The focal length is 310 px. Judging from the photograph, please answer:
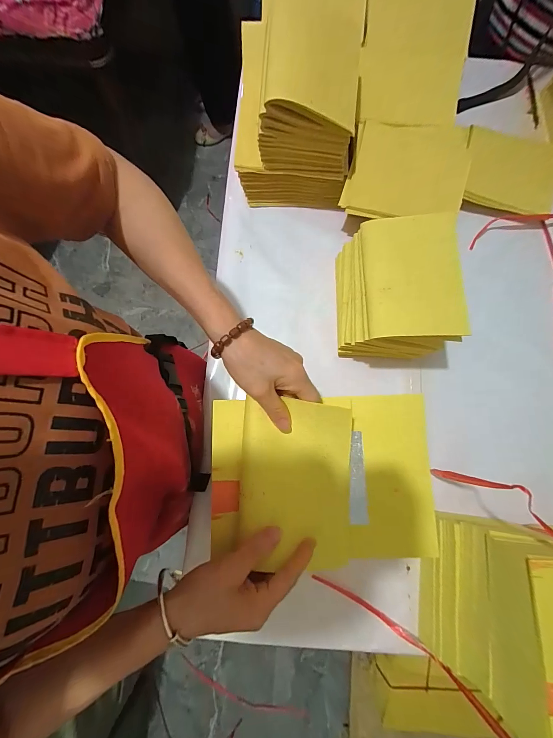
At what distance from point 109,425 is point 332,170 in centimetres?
45.1

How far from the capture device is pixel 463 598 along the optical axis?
36.1 centimetres

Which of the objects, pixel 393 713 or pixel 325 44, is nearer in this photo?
pixel 325 44

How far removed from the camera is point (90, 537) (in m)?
0.19

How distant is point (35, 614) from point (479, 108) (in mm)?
900

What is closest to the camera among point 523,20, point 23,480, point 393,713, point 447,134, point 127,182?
point 23,480

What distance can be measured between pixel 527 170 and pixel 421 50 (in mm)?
259

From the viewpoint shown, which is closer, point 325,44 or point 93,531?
point 93,531

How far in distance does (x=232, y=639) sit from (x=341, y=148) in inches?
25.90

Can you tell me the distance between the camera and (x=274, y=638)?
0.40 meters

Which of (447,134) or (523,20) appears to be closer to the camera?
(447,134)

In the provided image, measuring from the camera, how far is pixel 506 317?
0.53 meters

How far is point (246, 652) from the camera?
121.6cm

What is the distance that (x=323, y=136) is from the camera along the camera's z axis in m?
0.39

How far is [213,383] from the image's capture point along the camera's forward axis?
461mm

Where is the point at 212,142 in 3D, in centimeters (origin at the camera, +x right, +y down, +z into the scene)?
(-34.8, -122.5, 165.0)

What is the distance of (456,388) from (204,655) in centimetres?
139.9

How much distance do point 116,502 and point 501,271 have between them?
0.62m

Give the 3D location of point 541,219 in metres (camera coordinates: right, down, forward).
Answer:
(0.439, -0.247, 0.505)

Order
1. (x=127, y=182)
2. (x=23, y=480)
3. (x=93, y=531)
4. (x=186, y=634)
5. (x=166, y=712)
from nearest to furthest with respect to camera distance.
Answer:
(x=23, y=480)
(x=93, y=531)
(x=186, y=634)
(x=127, y=182)
(x=166, y=712)

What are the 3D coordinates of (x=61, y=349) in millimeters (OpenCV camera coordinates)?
(-122, -11, 174)

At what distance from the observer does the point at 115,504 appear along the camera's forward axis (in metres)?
0.19

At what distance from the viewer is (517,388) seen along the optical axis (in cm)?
55.6
